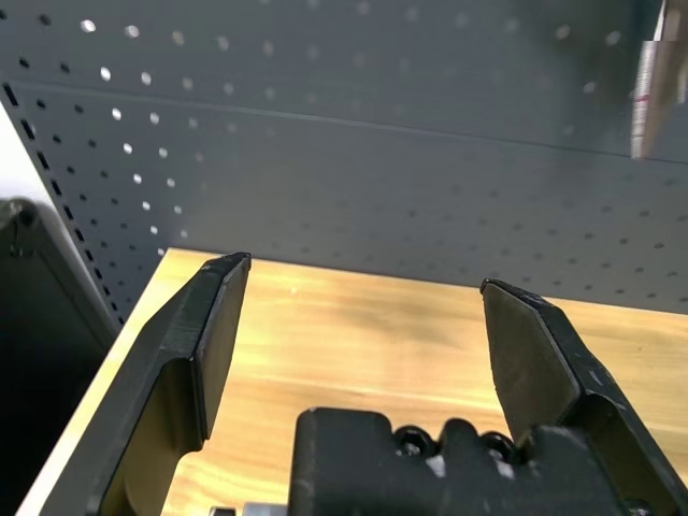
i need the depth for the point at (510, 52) 21.3 centimeters
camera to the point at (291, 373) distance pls 26.2 centimeters
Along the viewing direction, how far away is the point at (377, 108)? 24.0 centimeters
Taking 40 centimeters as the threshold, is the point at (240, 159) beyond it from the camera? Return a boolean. false
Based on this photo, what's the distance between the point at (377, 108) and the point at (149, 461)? 21.4 centimeters
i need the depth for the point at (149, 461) 7.0 centimeters
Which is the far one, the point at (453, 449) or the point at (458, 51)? the point at (458, 51)
